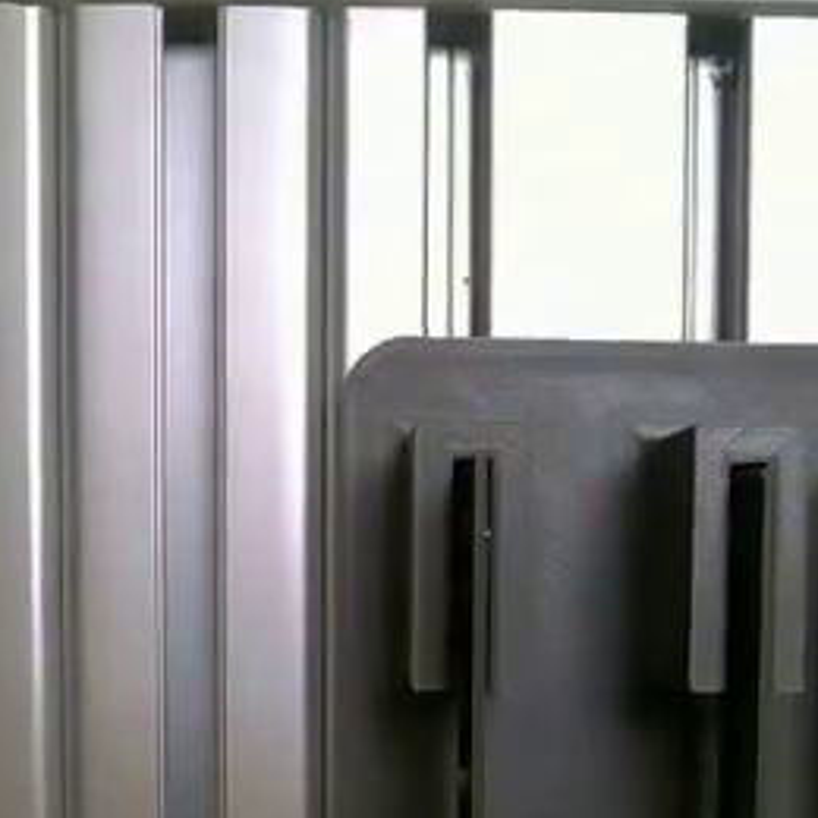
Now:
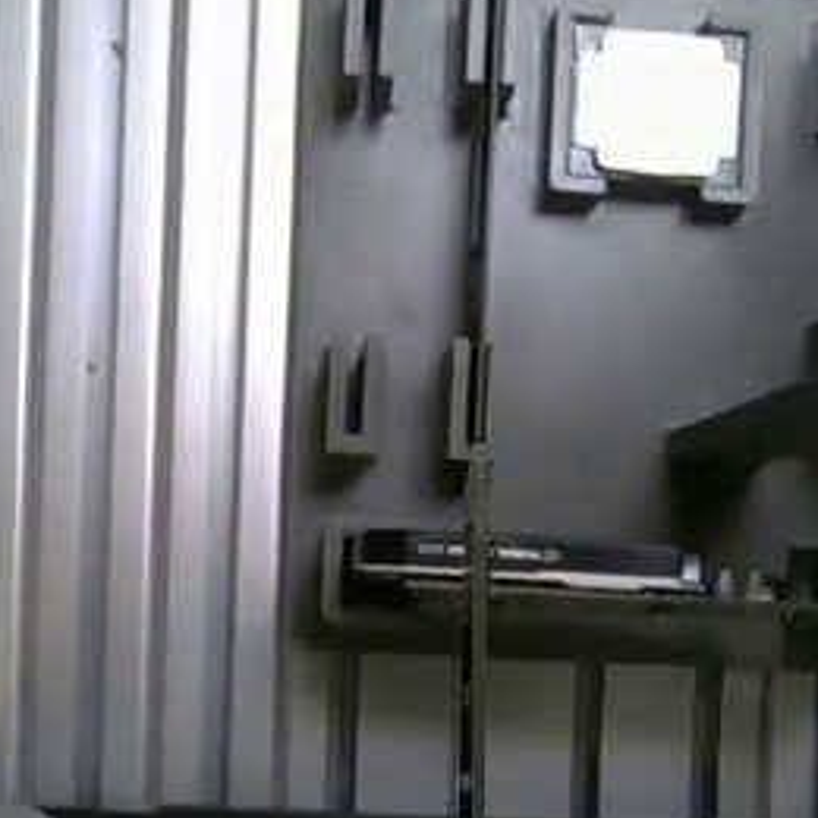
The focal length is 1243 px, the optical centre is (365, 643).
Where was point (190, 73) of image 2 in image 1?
[91, 609]
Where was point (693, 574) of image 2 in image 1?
out of view
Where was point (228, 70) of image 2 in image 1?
[168, 596]
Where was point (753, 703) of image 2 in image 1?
out of view
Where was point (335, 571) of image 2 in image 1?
out of view
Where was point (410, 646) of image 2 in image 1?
out of view
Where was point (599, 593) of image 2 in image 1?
out of view
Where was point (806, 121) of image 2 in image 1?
out of view
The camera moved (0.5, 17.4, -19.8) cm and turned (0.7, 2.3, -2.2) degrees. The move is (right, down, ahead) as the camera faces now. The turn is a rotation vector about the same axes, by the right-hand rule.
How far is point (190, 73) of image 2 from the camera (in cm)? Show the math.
Match in image 1: (91, 609)
Lens distortion: small
With the camera's turn undone = (91, 609) rotated by (-0.7, -2.3, 2.2) degrees = (40, 612)
Parallax in y = 612 - 73 = 539 px
Pixels from centre = 612 - 643 = -31 px
Depth = (focal length * move down - pixels from centre * move ahead) / parallax = (1243 * 17.4 - (-31) * (-19.8)) / 539 = (21628.2 - 613.8) / 539 = 21014.4 / 539 = 39.0 cm
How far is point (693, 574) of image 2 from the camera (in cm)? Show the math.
Match in image 1: out of view, so can't triangulate
Depth ~ 31.8 cm
